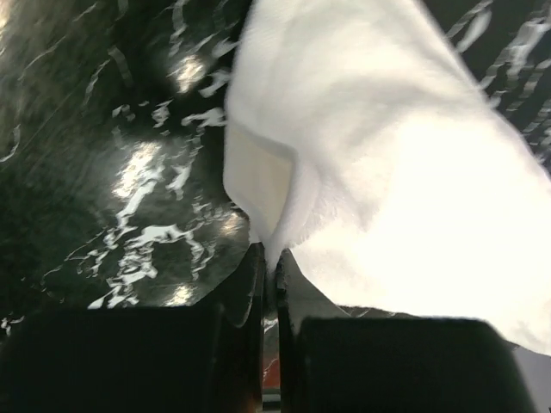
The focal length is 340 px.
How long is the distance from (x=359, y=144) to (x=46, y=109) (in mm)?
158

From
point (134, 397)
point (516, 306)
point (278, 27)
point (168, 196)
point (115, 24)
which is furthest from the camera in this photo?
point (516, 306)

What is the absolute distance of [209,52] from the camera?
0.159 meters

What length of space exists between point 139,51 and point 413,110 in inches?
6.01

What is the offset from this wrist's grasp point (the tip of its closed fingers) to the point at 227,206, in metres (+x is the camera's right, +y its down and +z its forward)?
(-0.029, -0.021, 0.064)

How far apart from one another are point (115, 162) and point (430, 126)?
0.609 ft

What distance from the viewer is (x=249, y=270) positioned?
0.365 ft

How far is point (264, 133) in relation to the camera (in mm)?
173

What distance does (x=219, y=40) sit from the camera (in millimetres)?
158

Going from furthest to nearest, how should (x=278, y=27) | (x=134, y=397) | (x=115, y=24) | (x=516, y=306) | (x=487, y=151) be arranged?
(x=516, y=306) > (x=487, y=151) > (x=278, y=27) > (x=115, y=24) > (x=134, y=397)

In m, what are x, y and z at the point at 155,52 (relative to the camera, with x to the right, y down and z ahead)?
(-0.055, -0.071, 0.150)

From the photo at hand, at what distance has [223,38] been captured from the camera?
158 mm

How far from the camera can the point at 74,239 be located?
18.5 centimetres

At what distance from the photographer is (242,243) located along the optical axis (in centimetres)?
23.6

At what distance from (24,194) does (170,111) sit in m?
0.081

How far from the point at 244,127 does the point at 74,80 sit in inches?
3.03

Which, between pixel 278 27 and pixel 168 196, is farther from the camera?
pixel 168 196

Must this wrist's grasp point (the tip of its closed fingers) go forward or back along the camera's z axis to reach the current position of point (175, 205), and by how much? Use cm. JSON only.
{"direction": "forward", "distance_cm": 4.9}

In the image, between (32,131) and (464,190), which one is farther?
(464,190)

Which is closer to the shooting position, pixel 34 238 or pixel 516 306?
pixel 34 238

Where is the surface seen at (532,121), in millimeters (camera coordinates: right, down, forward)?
(226, -78, 293)

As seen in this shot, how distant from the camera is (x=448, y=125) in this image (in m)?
0.216

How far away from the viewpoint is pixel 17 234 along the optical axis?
0.560 ft

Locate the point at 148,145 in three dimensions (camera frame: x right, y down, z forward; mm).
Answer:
(-66, -33, 172)

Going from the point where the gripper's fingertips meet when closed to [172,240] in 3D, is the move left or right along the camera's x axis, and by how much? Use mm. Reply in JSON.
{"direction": "left", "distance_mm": 64}

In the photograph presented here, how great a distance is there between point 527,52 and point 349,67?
16.5 cm

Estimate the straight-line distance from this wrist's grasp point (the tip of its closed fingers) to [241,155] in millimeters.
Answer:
60
